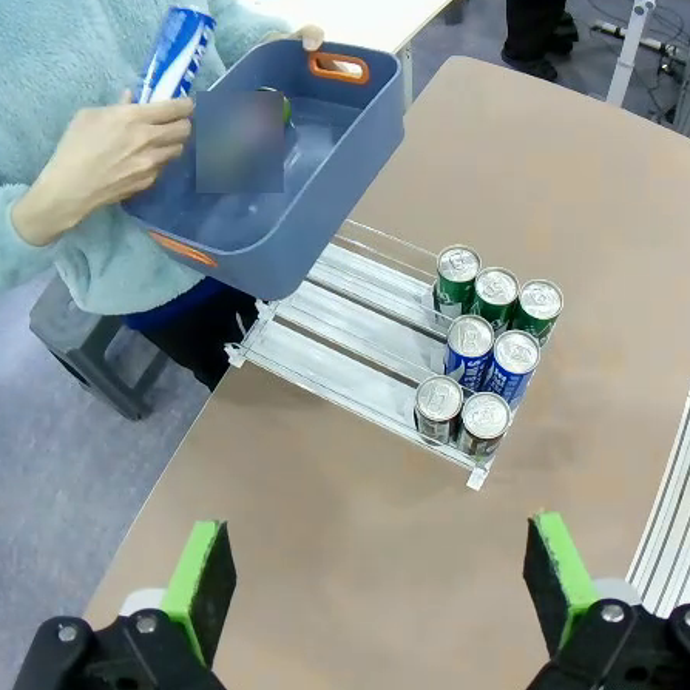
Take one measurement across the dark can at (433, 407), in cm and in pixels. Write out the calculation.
True size ≈ 4.6 cm
Edges: (416, 404), (458, 412)
Apparent size = √((458 - 416)² + (412 - 404)²) = 43 px
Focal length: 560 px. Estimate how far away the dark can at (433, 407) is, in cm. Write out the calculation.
Depth = focal length · true size / apparent size = 560 · 4.6 / 43 = 59.9 cm
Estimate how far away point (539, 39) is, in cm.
202.9
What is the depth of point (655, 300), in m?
0.756
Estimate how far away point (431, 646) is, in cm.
59.7
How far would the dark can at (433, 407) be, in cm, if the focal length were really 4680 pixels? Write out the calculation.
Depth = focal length · true size / apparent size = 4680 · 4.6 / 43 = 500.7 cm
